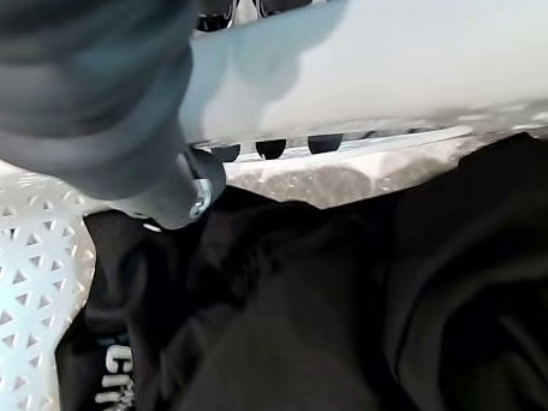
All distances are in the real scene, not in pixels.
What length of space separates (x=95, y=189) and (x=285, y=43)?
0.048 m

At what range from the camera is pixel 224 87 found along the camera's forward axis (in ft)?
0.244

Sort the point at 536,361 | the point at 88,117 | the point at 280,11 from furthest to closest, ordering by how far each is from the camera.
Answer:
the point at 536,361, the point at 280,11, the point at 88,117

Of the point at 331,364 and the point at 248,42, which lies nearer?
the point at 248,42

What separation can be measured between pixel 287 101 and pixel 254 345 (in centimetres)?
9.3

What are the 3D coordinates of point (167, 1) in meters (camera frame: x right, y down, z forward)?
(-0.015, -0.029, 0.052)

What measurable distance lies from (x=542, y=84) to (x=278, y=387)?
11.0 cm

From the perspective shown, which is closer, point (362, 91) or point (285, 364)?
point (362, 91)

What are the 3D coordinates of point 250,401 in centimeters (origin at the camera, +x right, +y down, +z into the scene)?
(-0.8, 6.6, 13.0)

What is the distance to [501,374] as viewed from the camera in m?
0.115

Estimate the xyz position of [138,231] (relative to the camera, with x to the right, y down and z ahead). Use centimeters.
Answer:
(-6.5, 1.2, 17.8)

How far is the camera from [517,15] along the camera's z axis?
6.5cm

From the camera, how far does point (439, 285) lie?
0.121 meters

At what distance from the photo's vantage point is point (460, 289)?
0.118 m

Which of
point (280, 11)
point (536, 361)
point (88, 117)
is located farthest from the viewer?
point (536, 361)

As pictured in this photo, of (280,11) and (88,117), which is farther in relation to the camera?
(280,11)

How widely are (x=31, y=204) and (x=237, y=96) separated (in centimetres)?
11.2

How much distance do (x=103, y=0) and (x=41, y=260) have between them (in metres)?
0.155

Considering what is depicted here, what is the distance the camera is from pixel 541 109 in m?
0.095

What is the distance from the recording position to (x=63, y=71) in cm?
5.1

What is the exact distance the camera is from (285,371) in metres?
0.129

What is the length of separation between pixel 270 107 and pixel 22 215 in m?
0.125

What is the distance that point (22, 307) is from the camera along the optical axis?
0.162 meters
